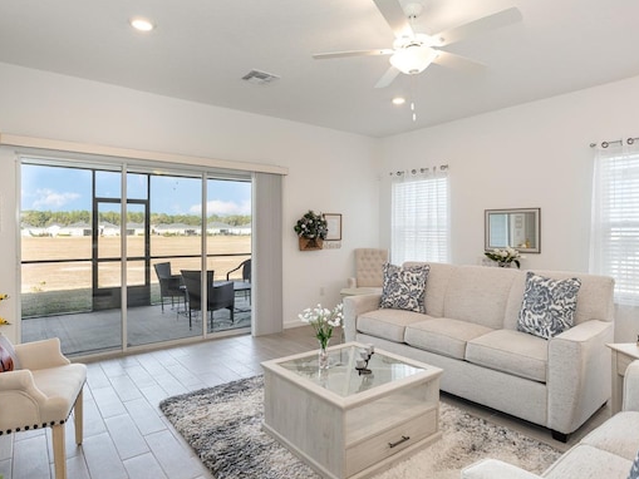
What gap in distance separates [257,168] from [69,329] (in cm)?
269

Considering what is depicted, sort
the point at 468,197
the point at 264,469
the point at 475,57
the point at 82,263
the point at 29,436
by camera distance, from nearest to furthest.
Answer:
the point at 264,469 → the point at 29,436 → the point at 475,57 → the point at 82,263 → the point at 468,197

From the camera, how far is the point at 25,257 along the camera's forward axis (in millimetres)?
3902

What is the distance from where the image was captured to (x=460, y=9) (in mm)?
2619

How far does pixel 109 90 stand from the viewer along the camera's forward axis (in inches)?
162

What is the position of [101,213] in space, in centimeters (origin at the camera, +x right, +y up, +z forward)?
(-228, 27, 425)

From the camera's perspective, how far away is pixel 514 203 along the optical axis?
476 centimetres

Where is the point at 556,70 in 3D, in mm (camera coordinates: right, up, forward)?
(2197, 1563, 3623)

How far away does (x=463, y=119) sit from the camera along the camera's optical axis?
5.24m

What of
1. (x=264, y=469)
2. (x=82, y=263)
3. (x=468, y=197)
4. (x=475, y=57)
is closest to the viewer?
(x=264, y=469)

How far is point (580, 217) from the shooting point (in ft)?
13.7

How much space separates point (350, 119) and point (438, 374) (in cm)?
379

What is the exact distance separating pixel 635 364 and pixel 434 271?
2162 mm

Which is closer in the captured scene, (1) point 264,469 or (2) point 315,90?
(1) point 264,469

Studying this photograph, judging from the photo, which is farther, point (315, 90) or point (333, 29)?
point (315, 90)

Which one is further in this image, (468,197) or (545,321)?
(468,197)

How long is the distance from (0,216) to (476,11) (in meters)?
4.24

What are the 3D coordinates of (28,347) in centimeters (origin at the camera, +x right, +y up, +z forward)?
(-175, -65, 247)

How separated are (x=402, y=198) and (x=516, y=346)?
361 cm

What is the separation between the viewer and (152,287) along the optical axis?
460cm

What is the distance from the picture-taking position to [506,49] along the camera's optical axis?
10.5 ft

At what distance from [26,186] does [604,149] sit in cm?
569

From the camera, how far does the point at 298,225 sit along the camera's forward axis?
5.45 metres
